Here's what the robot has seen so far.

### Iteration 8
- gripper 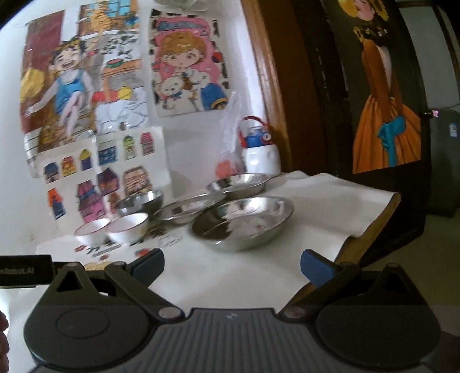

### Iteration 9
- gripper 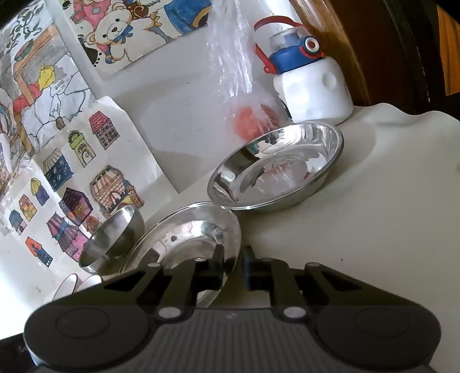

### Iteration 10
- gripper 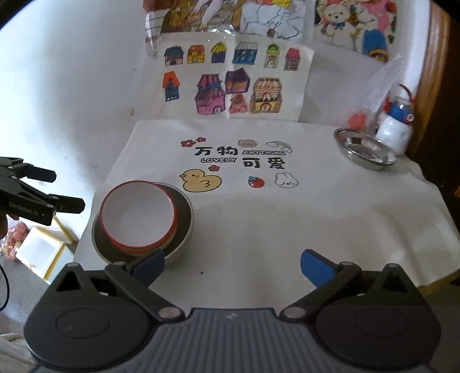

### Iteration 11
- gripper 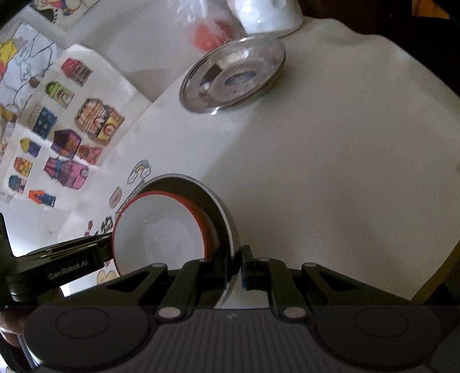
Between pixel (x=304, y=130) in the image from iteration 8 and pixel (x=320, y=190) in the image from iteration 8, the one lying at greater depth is pixel (x=304, y=130) in the image from iteration 8.
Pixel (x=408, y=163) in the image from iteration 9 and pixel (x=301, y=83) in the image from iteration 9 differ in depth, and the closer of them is pixel (x=408, y=163) in the image from iteration 9.
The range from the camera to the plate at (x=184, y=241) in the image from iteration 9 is 20.4 centimeters.
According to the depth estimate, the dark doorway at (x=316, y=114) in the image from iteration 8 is 69.9 centimeters from the camera.
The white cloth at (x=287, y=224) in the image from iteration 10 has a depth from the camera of 29.6 centimeters.
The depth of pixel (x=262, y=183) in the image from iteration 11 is 21.8 centimeters.
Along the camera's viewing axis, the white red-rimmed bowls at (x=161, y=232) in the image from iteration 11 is 15.1 centimeters out.
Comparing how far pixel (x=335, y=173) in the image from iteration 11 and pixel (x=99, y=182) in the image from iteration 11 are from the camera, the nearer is pixel (x=335, y=173) in the image from iteration 11.
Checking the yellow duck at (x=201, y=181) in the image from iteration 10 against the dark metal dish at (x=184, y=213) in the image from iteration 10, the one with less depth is the dark metal dish.
